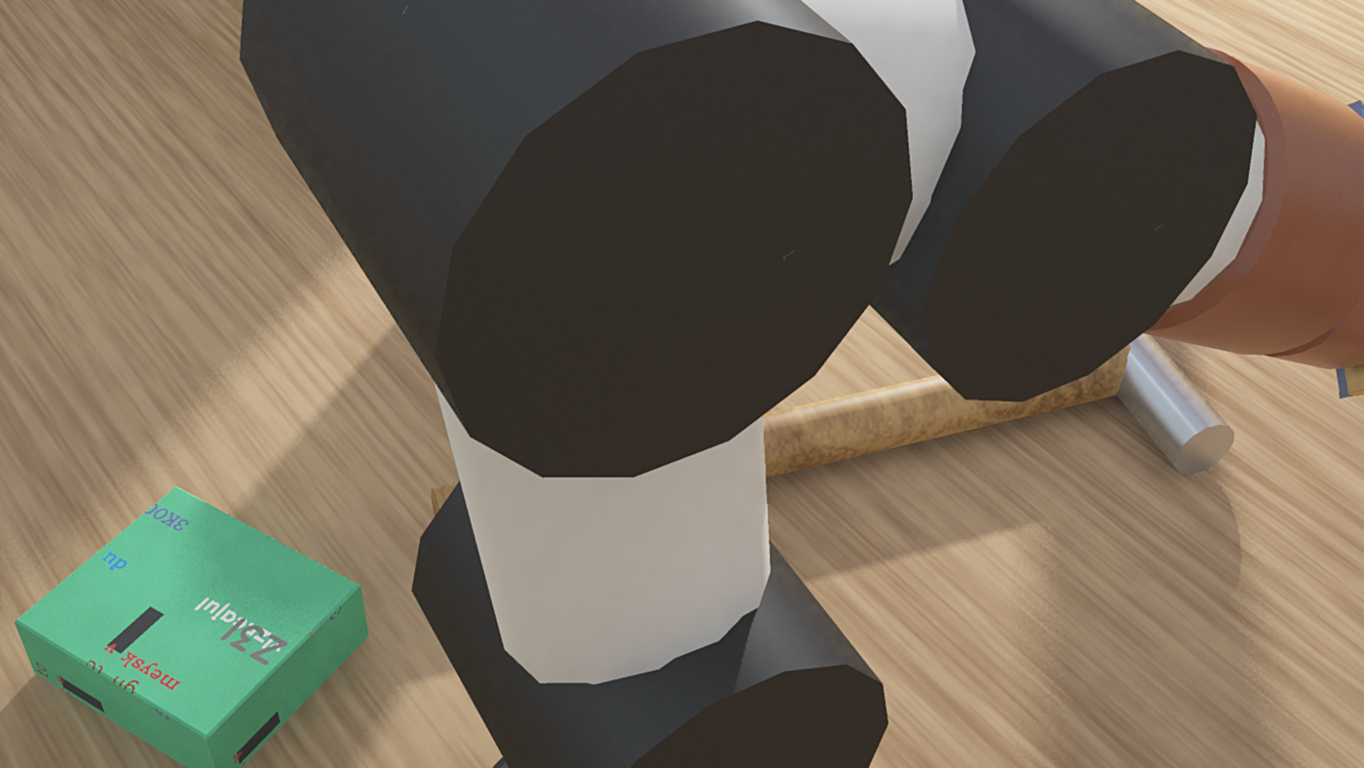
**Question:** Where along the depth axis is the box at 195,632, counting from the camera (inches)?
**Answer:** 20

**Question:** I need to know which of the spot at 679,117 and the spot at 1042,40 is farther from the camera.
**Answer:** spot at 1042,40

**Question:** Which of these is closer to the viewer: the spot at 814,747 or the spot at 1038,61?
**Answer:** spot at 1038,61

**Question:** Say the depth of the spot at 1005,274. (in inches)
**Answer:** 12

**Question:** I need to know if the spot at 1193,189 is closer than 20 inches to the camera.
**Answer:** yes

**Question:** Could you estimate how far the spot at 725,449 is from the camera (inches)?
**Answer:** 12

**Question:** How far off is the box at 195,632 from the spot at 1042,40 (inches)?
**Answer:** 14

